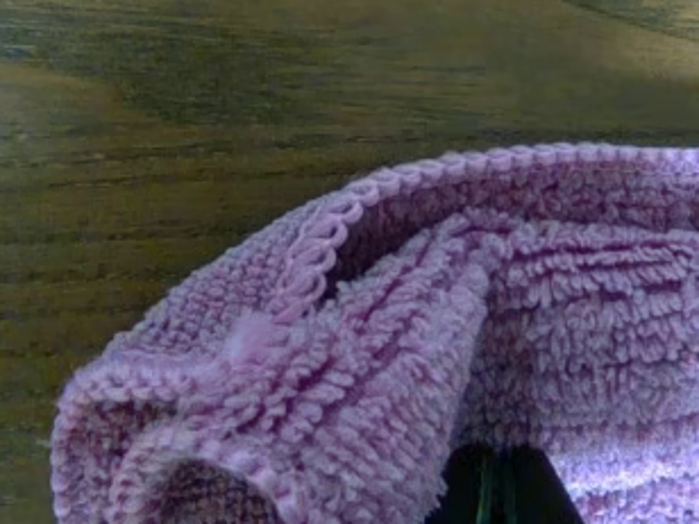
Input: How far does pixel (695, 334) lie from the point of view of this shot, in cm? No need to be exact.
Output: Approx. 8cm.
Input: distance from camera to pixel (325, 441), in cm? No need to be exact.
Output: Approx. 7cm.
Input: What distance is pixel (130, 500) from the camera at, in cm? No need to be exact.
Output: Approx. 8cm.
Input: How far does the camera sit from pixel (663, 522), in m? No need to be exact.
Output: Approx. 0.10m.
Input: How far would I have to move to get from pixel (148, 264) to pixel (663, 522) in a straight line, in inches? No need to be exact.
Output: Approx. 3in.
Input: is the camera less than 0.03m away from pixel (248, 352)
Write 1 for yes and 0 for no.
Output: 0
